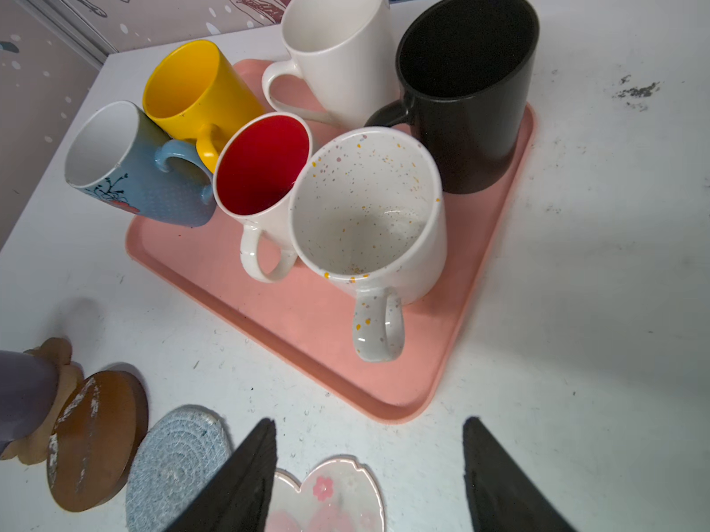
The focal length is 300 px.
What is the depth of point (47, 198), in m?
0.453
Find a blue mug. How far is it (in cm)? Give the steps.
Pixel: (127, 165)
Edge pixels: (126, 210), (165, 132)
Span in the image = sqrt((165 - 126)^2 + (210 - 132)^2) = 87 px
Physical span ≈ 7.3 cm
Depth = focal length * physical span / span in the image = 300 * 7.3 / 87 = 25.2 cm
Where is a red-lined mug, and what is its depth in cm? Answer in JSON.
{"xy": [266, 156], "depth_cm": 25.1}
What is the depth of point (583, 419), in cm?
18.4
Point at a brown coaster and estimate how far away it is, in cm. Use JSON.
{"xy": [103, 420], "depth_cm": 28.0}
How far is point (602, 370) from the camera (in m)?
0.188
